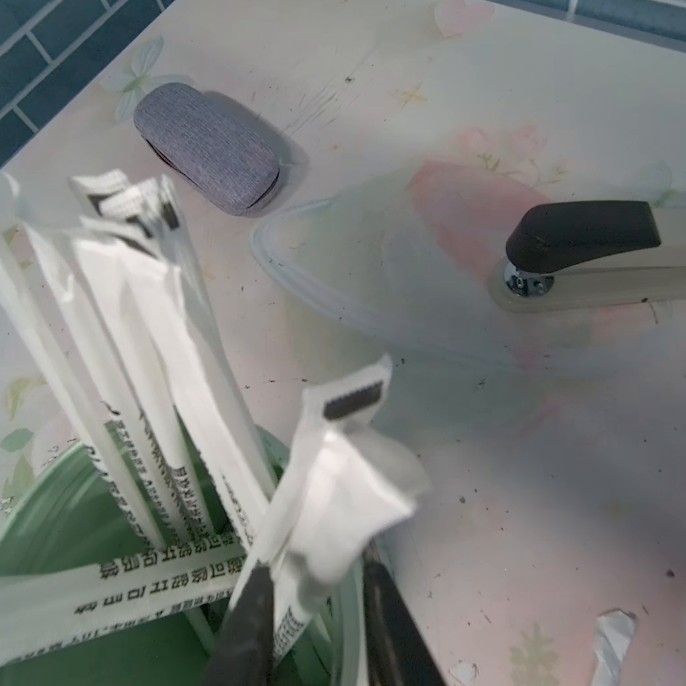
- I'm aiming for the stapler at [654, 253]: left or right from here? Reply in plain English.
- In this image, the stapler at [654, 253] sits on the gripper's right.
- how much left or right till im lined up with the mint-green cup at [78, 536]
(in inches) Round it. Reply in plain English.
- The side-to-side move that centers the gripper on the mint-green cup at [78, 536] is 3 inches to the left.
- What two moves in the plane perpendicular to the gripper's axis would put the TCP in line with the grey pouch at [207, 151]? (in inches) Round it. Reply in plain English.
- To center the grey pouch at [207, 151] on the tool axis, the gripper moves 3 inches to the left and 2 inches up.
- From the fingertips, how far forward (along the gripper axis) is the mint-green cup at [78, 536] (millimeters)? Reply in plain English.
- The along-axis distance from the fingertips to the mint-green cup at [78, 536] works out to 40 millimeters.
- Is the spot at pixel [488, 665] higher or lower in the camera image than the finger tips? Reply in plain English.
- The spot at pixel [488, 665] is lower in the camera image.
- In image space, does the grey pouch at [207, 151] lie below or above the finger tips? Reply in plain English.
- In the photo, the grey pouch at [207, 151] is above the finger tips.
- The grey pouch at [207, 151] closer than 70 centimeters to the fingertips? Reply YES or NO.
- YES
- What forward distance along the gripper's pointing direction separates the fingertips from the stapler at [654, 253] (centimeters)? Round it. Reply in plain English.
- The approach-axis offset between the TCP and the stapler at [654, 253] is 16 centimeters.
